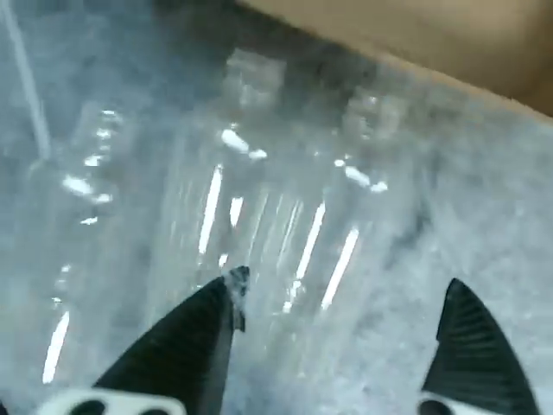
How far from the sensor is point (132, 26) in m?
0.14

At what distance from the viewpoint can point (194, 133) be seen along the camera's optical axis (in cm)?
15.5

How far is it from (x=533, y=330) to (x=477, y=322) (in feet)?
0.38

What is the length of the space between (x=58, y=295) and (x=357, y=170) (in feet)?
0.50

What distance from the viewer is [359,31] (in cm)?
13.8

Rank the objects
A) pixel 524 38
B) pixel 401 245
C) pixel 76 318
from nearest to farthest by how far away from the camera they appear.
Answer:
pixel 524 38 < pixel 401 245 < pixel 76 318

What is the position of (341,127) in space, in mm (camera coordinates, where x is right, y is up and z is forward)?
(21, 31, 152)

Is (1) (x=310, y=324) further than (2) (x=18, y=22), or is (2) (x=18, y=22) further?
(1) (x=310, y=324)

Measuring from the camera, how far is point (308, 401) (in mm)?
208

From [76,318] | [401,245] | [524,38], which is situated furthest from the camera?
[76,318]

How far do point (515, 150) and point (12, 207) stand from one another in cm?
21.1

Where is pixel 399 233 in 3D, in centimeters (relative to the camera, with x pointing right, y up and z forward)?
(4.8, -1.1, 16.7)

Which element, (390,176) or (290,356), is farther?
(290,356)

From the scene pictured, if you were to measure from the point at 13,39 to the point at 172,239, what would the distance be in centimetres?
9.7

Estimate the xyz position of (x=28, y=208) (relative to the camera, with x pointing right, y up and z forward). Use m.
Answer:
(-0.113, 0.000, 0.171)

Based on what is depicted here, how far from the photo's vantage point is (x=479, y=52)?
0.14 metres

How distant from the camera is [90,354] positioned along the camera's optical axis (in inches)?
7.94

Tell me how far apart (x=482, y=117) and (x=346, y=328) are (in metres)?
0.11

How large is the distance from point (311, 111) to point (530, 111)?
81 millimetres

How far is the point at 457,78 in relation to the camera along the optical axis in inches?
5.62

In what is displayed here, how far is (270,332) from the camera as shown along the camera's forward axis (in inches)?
7.50

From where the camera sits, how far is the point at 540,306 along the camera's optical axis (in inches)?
6.95

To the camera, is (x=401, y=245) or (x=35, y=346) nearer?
(x=401, y=245)
